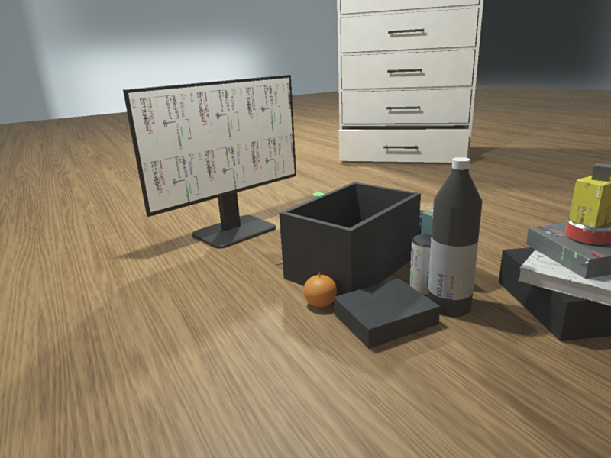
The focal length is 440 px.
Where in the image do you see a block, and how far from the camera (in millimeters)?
(601, 172), 802 millimeters

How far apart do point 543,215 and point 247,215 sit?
942mm

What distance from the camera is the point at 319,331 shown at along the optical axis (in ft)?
2.842

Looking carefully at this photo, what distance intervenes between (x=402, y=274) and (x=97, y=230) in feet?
3.267

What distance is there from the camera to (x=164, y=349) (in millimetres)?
837

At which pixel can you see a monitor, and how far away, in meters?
[212, 147], 1.250 meters

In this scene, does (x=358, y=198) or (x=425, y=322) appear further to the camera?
(x=358, y=198)

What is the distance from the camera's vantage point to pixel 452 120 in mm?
2040

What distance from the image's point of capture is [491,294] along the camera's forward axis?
966 mm

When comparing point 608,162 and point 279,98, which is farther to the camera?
point 608,162

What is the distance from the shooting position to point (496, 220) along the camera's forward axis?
1368 mm

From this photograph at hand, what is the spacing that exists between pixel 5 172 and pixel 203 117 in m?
1.684

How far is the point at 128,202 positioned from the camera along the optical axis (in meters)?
1.718

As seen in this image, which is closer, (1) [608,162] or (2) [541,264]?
(2) [541,264]

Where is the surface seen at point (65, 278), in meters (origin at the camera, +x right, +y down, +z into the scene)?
(-0.613, 0.126, 1.135)

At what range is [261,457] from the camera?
602 millimetres

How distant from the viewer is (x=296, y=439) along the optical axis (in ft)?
2.058

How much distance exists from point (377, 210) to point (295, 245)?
0.955 ft

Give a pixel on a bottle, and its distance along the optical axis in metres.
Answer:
[454, 241], 0.832 metres

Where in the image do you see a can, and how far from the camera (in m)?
(589, 233), 0.818 m

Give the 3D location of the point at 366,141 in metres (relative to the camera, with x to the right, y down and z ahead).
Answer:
(0.287, -0.409, 2.078)
